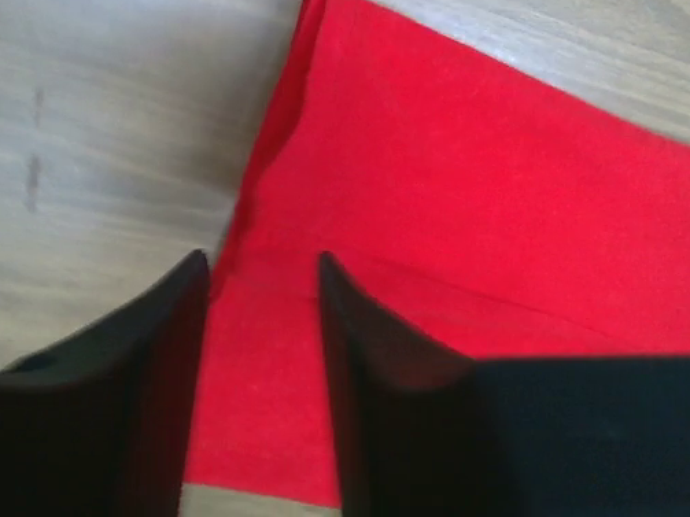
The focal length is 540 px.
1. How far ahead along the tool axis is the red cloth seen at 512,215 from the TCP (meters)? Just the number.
0.078
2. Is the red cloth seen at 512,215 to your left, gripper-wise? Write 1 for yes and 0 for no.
0
